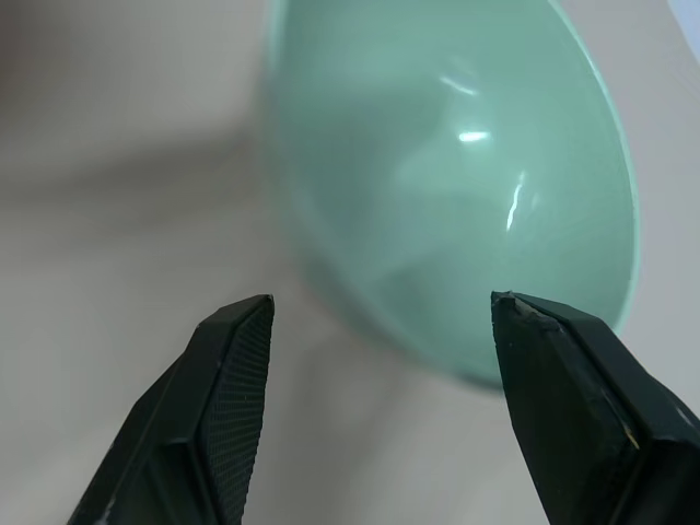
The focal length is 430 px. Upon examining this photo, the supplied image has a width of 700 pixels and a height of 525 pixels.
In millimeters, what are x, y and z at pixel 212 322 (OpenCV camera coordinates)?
(-25, 11, 81)

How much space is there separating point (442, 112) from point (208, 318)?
13.4cm

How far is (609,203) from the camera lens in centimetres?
16.9

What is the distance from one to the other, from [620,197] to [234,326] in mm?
161

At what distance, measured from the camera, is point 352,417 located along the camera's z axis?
122mm

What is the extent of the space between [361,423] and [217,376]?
68 millimetres

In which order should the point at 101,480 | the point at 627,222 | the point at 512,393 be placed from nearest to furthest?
1. the point at 101,480
2. the point at 512,393
3. the point at 627,222

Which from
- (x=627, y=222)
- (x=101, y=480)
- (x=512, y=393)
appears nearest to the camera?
(x=101, y=480)

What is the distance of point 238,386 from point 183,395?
0.48 inches

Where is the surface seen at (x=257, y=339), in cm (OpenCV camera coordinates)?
(-1.8, 1.6, 8.9)

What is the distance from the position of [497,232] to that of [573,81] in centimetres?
6.9

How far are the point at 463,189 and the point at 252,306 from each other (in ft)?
0.38

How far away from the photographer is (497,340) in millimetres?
100

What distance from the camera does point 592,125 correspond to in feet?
0.57

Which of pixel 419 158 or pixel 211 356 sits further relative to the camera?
pixel 419 158

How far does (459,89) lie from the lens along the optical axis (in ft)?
0.58

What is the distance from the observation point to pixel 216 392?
6.5 centimetres

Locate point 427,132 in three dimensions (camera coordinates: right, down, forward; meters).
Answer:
(0.033, -0.052, 0.173)

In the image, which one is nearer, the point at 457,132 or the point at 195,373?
the point at 195,373

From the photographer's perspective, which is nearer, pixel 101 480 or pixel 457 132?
pixel 101 480

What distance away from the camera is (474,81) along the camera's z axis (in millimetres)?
176

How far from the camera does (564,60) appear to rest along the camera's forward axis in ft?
0.56

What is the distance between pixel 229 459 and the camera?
6.9cm
